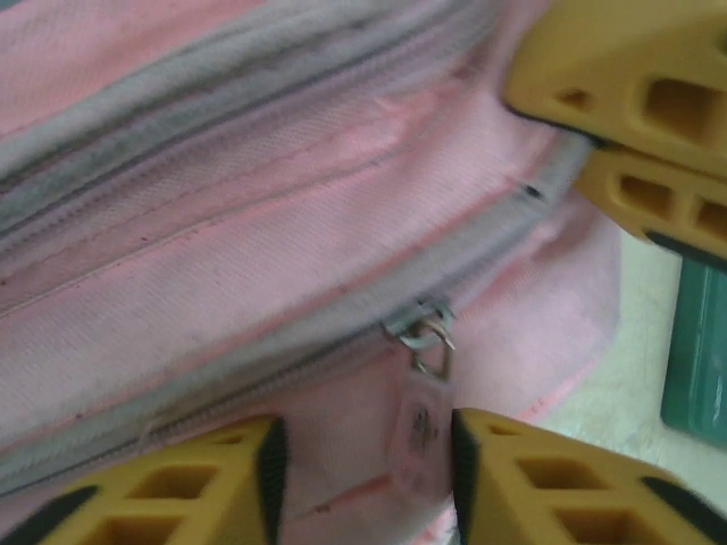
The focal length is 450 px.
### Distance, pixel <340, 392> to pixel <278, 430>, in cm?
1.5 cm.

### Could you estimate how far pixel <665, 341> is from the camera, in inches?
11.3 in.

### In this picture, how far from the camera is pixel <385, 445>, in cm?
9.9 cm.

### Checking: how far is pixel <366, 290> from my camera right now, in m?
0.080 m.

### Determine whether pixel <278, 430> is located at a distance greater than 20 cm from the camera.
No.

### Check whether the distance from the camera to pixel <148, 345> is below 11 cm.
Yes.

